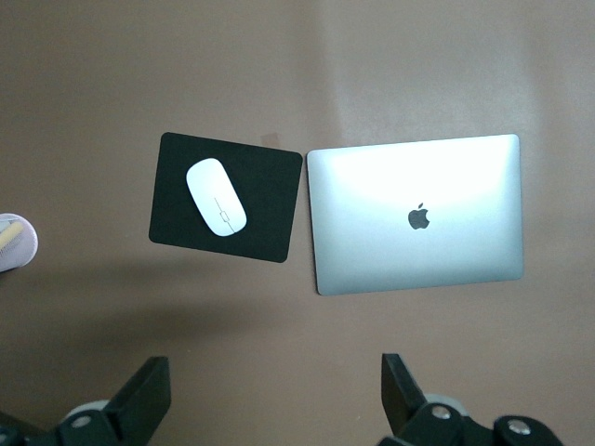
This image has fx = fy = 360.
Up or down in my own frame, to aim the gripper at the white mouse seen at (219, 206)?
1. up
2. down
1
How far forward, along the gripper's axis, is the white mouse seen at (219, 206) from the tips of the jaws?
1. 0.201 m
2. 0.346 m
2
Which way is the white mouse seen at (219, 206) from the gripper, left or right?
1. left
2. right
1
